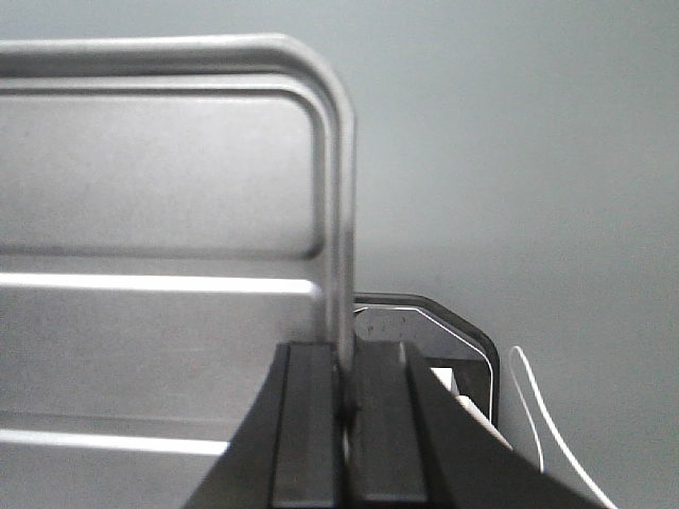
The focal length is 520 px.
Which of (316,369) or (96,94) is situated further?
(96,94)

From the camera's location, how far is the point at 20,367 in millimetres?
150

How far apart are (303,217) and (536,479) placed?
0.081m

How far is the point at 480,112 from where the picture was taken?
90.8 centimetres

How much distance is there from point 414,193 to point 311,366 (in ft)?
2.761

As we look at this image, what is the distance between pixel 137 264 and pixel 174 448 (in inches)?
2.10

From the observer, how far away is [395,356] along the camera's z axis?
0.359ft

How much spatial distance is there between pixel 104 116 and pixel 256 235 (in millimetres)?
49

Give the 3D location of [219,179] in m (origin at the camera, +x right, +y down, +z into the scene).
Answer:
(-0.030, -0.015, 0.133)

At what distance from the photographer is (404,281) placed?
1145mm

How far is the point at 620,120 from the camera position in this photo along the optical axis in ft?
3.093

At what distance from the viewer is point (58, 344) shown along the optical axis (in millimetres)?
145

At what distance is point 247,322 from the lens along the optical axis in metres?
0.139

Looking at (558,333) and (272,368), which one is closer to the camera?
(272,368)

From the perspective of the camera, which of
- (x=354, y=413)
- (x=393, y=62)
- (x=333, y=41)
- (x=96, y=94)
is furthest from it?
(x=333, y=41)

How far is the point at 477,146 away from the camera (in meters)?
0.902

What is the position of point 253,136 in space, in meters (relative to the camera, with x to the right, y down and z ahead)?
(-0.021, -0.025, 0.130)
